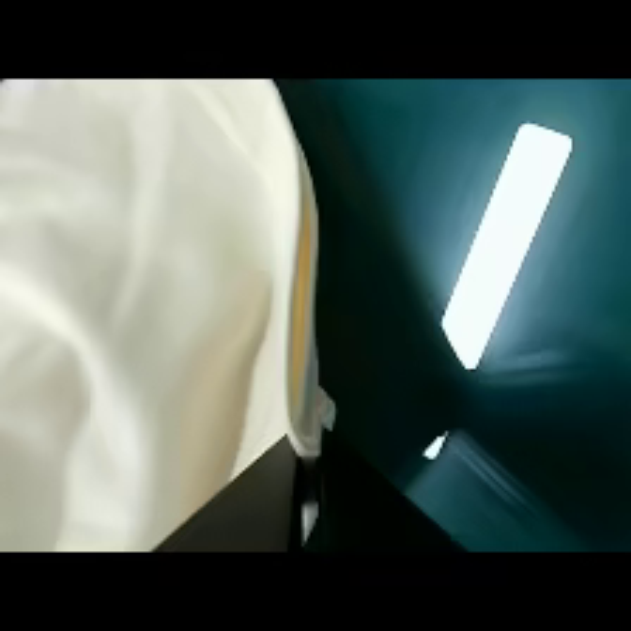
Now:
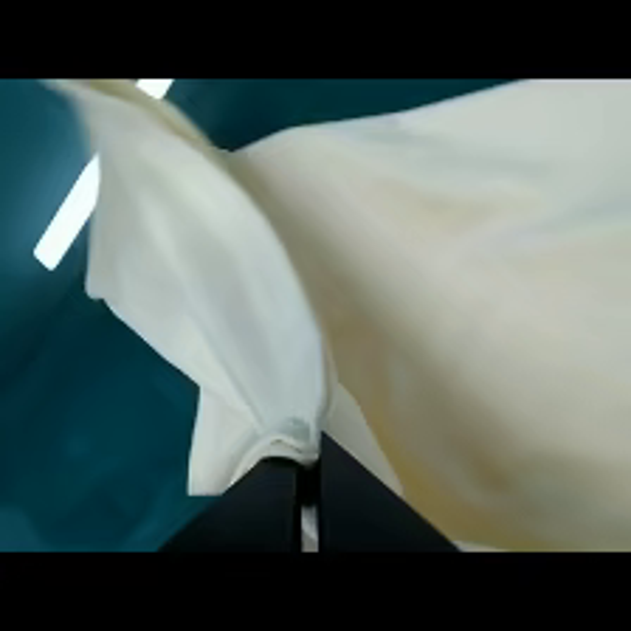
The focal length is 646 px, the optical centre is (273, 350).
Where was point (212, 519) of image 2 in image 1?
on the gripper
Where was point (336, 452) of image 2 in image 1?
on the gripper
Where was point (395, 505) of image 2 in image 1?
on the gripper
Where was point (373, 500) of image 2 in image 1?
on the gripper
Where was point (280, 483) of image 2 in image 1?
on the gripper
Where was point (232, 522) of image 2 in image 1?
on the gripper
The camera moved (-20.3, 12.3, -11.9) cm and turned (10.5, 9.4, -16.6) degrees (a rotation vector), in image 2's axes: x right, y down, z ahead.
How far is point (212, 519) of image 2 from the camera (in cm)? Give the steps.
Same point in image 1: it moves with the camera, so can't triangulate
Estimated depth ≈ 11.4 cm
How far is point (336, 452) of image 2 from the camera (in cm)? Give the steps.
Same point in image 1: it moves with the camera, so can't triangulate
Estimated depth ≈ 15.0 cm
